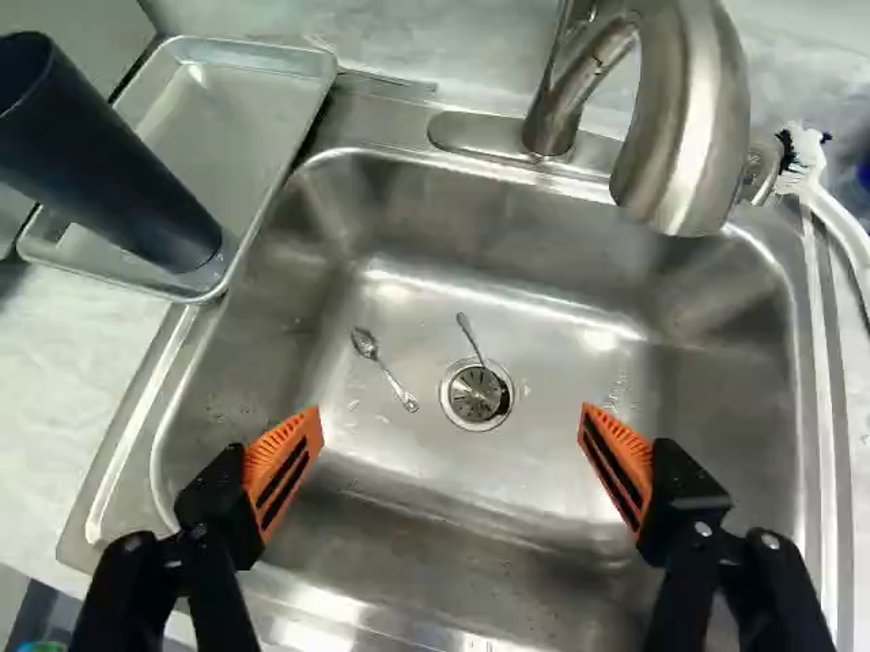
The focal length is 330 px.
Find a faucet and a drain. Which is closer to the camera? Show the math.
Faucet: at (677, 170), depth ≈ 13.0 cm
Drain: at (476, 393), depth ≈ 49.7 cm
Comparison: 13.0 < 49.7
Answer: faucet
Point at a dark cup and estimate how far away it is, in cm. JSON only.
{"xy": [133, 213], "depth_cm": 24.2}
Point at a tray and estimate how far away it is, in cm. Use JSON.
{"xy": [224, 109], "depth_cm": 38.2}
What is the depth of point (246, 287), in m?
0.341
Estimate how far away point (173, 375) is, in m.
0.292
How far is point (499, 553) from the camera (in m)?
0.409
